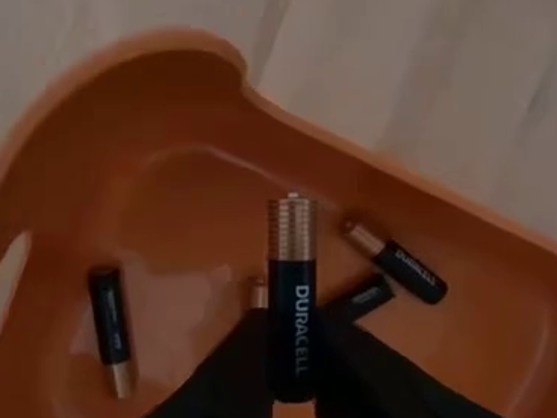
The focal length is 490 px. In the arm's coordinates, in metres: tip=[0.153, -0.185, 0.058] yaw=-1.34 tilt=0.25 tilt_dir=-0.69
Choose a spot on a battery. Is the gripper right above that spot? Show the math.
Battery: at (291, 294)
Spot straight below the gripper: (238, 267)
Gap right in the image ≈ -0.005 m (measured parallel to the ground, though from here the point appears right of the landing spot)
Gap up in the image ≈ 0.014 m (measured parallel to the ground, though from here the point appears below the landing spot)
Image right, in the arm's axes = (cos(yaw), sin(yaw)) = (cos(-1.34), sin(-1.34)) = (0.229, -0.973)
Image up, in the arm's axes = (-sin(yaw), cos(yaw)) = (0.973, 0.229)
Move = gap right · image right + gap up · image up = -0.005 · (0.229, -0.973) + 0.014 · (0.973, 0.229) = (0.012, 0.008) m
Target = tip + move = (0.153, -0.185) + (0.012, 0.008) = (0.165, -0.177) m
Length of the move = √(0.012² + 0.008²) = 0.014 m
Lined up (within 0.02 m)? 0.014 < 0.02, so yes
